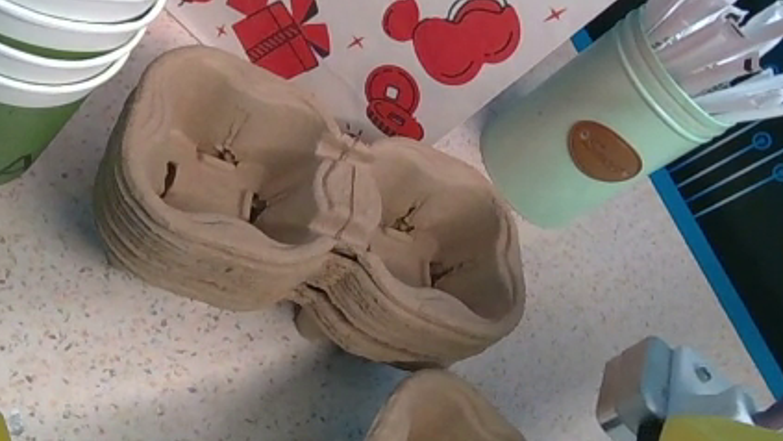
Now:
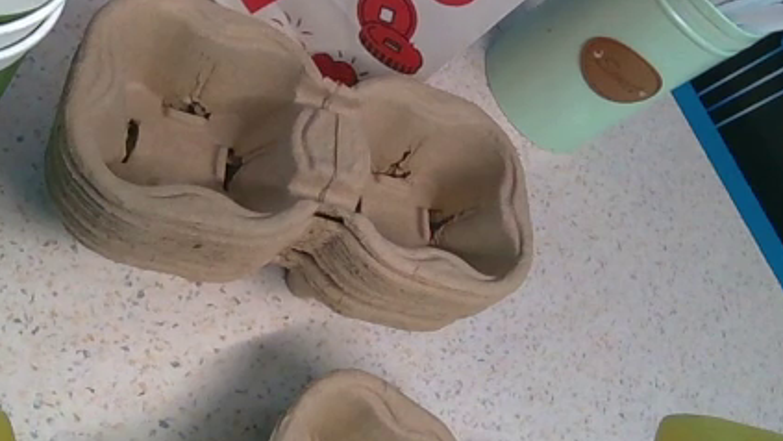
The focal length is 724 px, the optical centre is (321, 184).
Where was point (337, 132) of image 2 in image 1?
[354, 180]
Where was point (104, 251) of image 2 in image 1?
[142, 272]
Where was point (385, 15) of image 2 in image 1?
[391, 93]
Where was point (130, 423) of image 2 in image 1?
[149, 440]
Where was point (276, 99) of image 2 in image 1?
[299, 151]
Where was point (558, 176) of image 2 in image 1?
[546, 250]
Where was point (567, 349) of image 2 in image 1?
[554, 410]
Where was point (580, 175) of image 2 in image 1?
[567, 250]
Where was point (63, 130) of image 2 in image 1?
[119, 158]
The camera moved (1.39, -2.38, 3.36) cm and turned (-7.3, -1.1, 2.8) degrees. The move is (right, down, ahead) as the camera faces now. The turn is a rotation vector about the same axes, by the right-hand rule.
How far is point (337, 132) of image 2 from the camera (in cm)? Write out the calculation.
Match in image 1: (354, 180)
Lens distortion: small
Corrected for the turn = (354, 180) rotated by (7.3, 1.1, -2.8) degrees = (366, 85)
Shift in y = 85 − 132 = -47 px
Pixels from centre = 85 − 184 = -99 px
Depth = (focal length × move down − pixels from centre × move ahead) / shift = (724 × (-2.38) − (-99) × 3.36) / (-47) = (-1723.12 − (-332.64)) / (-47) = -1390.48 / (-47) = 29.6 cm
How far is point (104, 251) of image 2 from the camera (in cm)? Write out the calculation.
Match in image 1: (142, 272)
Lens distortion: small
Corrected for the turn = (142, 272) rotated by (7.3, 1.1, -2.8) degrees = (160, 187)
Shift in y = 187 − 251 = -64 px
Pixels from centre = 187 − 184 = 3 px
Depth = (focal length × move down − pixels from centre × move ahead) / shift = (724 × (-2.38) − 3 × 3.36) / (-64) = (-1723.12 − 10.08) / (-64) = -1733.2 / (-64) = 27.1 cm
